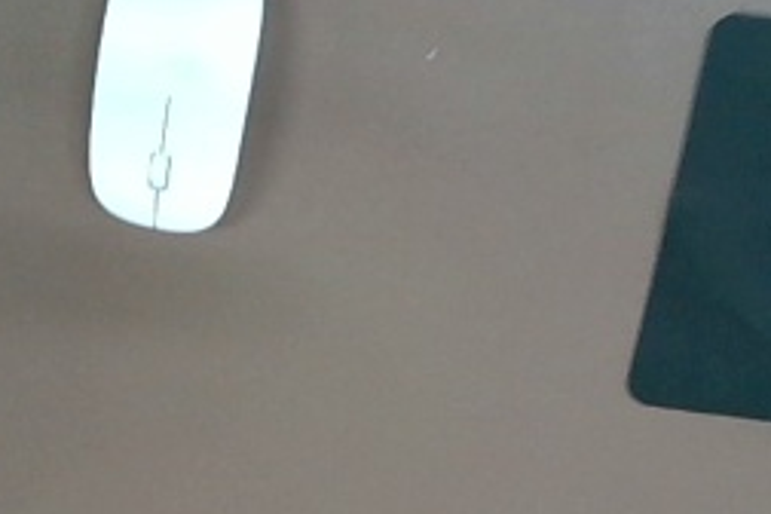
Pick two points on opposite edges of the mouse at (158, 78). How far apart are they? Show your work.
Real size ≈ 5.9 cm
Opposite edges: (96, 68), (250, 93)
Apparent size = sqrt((250 - 96)^2 + (93 - 68)^2) = 156 px
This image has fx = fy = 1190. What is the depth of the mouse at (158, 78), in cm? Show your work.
Distance = focal length * real size / apparent size = 1190 * 5.9 / 156 = 45.0 cm
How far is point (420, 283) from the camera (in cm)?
48.5
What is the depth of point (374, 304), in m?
0.489
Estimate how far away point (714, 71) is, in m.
0.447
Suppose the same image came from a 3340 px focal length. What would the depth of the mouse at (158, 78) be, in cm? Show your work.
Distance = focal length * real size / apparent size = 3340 * 5.9 / 156 = 126.3 cm
